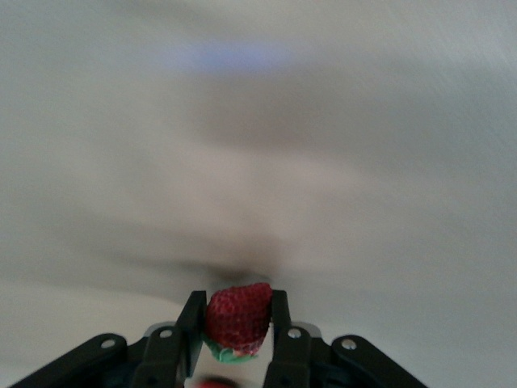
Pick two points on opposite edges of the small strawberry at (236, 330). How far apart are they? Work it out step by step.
Physical size ~ 3.2 cm
Opposite edges: (234, 362), (240, 287)
Size in the image = sqrt((240 - 234)**2 + (362 - 287)**2) = 75 px
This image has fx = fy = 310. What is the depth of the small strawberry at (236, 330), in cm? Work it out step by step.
Distance from the camera = focal length * physical size / size in the image = 310 * 3.2 / 75 = 13.2 cm
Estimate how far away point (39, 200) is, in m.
0.15
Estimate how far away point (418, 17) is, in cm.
11.0
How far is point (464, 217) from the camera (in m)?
0.14
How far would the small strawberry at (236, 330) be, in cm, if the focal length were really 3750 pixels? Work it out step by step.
Distance from the camera = focal length * physical size / size in the image = 3750 * 3.2 / 75 = 160.0 cm
